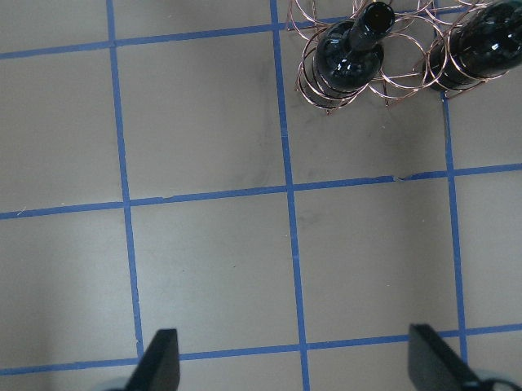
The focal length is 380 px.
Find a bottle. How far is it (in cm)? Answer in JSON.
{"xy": [486, 45], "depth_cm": 39.4}
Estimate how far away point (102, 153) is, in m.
0.560
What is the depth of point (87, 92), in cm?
55.8
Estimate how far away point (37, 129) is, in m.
0.560
